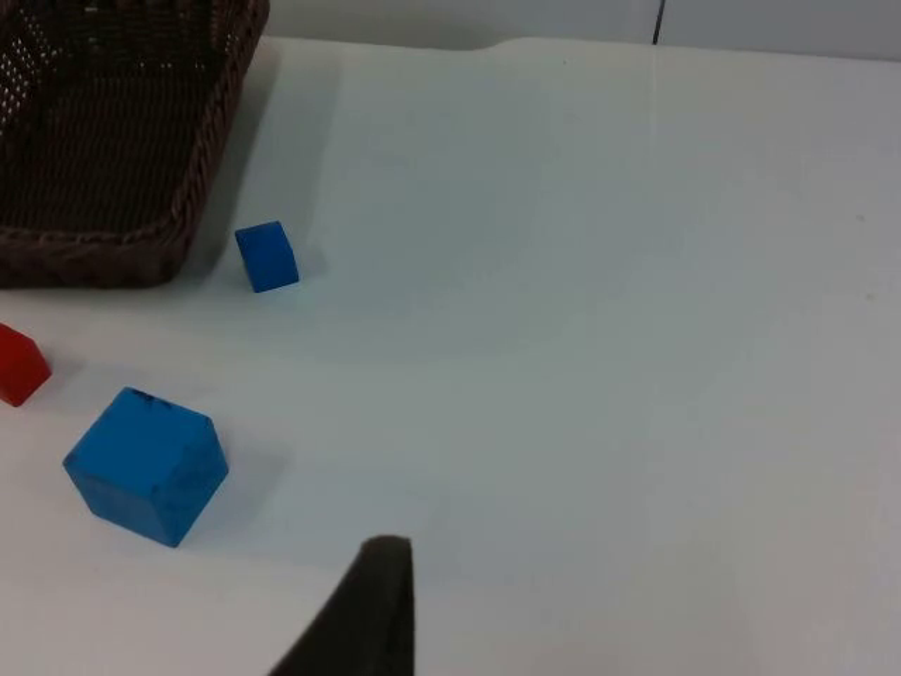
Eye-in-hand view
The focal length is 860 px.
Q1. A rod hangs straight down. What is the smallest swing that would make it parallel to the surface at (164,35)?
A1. 6 degrees

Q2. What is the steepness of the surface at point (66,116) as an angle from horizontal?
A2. 0 degrees

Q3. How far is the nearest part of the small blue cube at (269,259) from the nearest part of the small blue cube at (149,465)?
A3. 12.1 cm

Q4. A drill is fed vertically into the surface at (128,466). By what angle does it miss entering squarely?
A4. 2 degrees

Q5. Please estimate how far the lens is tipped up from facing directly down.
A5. 41 degrees

